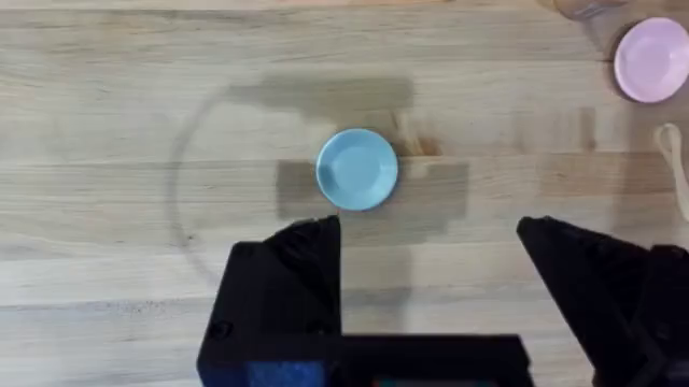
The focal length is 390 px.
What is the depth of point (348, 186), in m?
0.389
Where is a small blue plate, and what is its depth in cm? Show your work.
Position in the image: (357, 170)
Edges: (314, 169), (398, 169)
Apparent size = 398 − 314 = 84 px
Physical size ≈ 8.2 cm
Depth = focal length × physical size / apparent size = 390 × 8.2 / 84 = 38.1 cm
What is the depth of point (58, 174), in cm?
37.2
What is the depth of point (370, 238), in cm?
40.5
